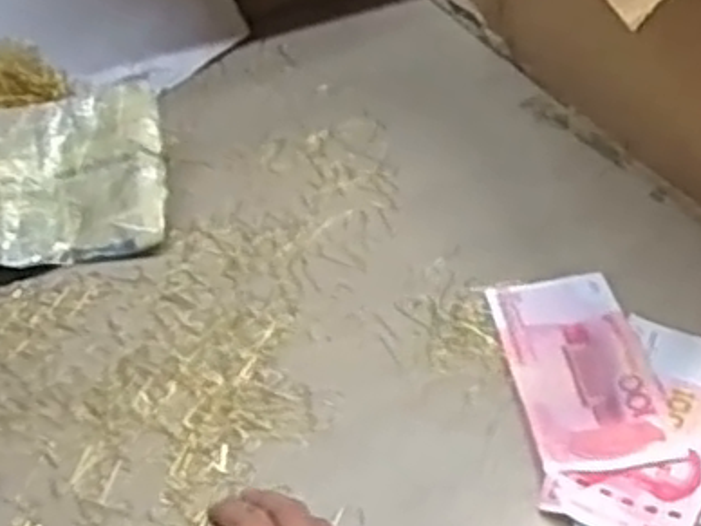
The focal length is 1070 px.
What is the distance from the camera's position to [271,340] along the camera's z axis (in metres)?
0.670

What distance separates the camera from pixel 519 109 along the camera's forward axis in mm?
837

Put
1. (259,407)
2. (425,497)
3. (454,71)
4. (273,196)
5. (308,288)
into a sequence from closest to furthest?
(425,497) → (259,407) → (308,288) → (273,196) → (454,71)

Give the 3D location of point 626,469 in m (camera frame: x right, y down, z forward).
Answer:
(0.144, 0.107, 0.566)

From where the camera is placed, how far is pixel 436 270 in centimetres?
70.7

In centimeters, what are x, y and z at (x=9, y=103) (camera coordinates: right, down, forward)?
(-26.1, -12.2, 81.4)

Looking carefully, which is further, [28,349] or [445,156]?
[445,156]

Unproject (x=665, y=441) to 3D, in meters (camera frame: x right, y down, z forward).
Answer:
(0.168, 0.095, 0.578)

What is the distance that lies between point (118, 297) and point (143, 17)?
1.156 ft

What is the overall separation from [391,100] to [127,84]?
211 mm

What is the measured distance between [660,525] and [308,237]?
313 millimetres

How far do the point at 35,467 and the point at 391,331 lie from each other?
22.5cm

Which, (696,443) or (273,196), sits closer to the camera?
(696,443)

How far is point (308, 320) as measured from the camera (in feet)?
2.240

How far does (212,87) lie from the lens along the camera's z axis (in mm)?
909

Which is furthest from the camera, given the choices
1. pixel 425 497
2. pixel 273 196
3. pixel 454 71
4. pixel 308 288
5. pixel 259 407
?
pixel 454 71

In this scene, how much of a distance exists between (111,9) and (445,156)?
357mm

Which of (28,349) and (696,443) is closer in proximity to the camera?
(696,443)

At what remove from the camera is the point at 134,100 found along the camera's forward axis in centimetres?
78.7

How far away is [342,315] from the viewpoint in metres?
0.685

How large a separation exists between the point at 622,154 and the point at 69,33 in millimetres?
491

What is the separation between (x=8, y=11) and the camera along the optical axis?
90.4cm

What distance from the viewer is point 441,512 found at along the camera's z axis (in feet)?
1.843
